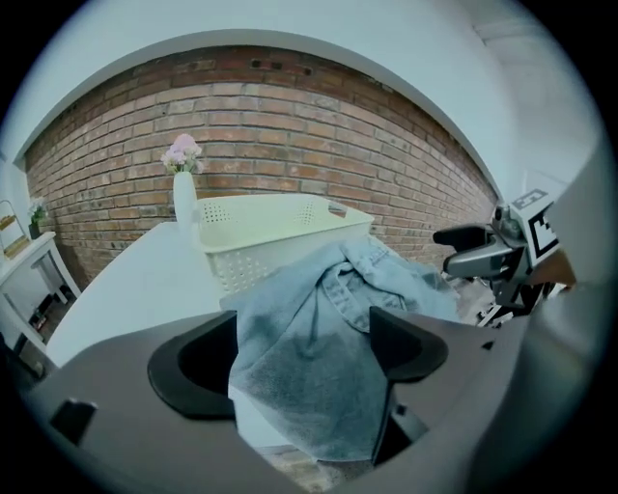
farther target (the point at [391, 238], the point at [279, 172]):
point at [391, 238]
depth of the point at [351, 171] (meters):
0.580
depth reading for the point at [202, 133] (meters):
0.378
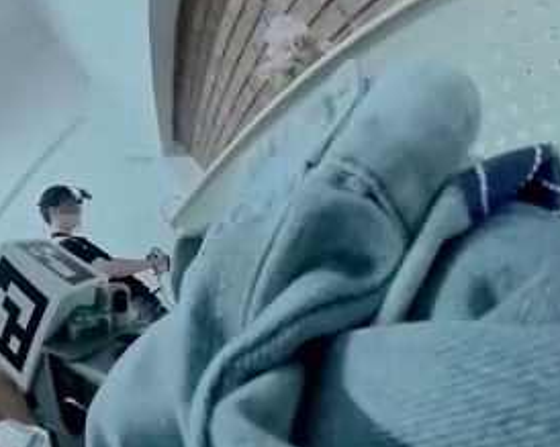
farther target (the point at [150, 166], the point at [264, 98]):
point at [150, 166]
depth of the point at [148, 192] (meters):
2.618
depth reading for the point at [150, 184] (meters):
2.620
